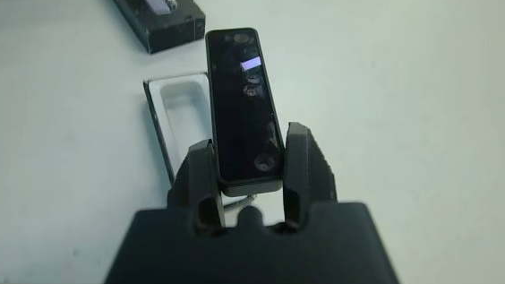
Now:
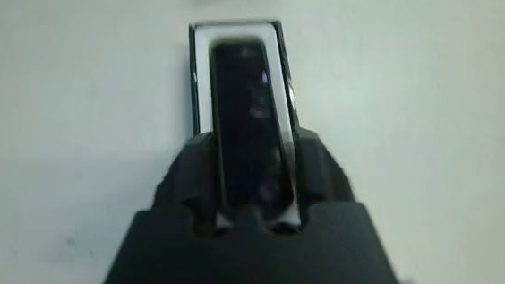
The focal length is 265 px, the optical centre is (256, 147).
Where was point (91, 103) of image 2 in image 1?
[71, 151]
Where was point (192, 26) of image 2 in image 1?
[145, 82]
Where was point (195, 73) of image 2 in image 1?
[155, 115]
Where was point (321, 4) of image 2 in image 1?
hidden
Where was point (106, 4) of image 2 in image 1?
[67, 73]
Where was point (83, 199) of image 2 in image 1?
[80, 224]
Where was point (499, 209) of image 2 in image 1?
[371, 170]
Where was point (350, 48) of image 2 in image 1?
hidden
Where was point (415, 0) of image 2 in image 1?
[295, 45]
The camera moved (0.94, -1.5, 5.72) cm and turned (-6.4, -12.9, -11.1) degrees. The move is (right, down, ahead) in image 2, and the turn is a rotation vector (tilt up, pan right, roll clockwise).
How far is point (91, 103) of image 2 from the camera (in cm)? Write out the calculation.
Same point in image 1: (71, 151)
Lens distortion: small
Corrected for the turn = (71, 151) rotated by (6.4, 12.9, 11.1) degrees = (152, 96)
Disparity in x = 152 - 91 = 61 px
Pixels from centre = 152 - 256 = -104 px
Depth = (focal length × move right - pixels from centre × move ahead) / disparity = (265 × 0.94 - (-104) × 5.72) / 61 = (249.1 - (-594.88)) / 61 = 843.98 / 61 = 13.8 cm
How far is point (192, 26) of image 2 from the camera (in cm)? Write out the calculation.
Same point in image 1: (145, 82)
Lens distortion: small
Corrected for the turn = (145, 82) rotated by (6.4, 12.9, 11.1) degrees = (224, 40)
Disparity in x = 224 - 192 = 32 px
Pixels from centre = 224 - 256 = -32 px
Depth = (focal length × move right - pixels from centre × move ahead) / disparity = (265 × 0.94 - (-32) × 5.72) / 32 = (249.1 - (-183.04)) / 32 = 432.14 / 32 = 13.5 cm
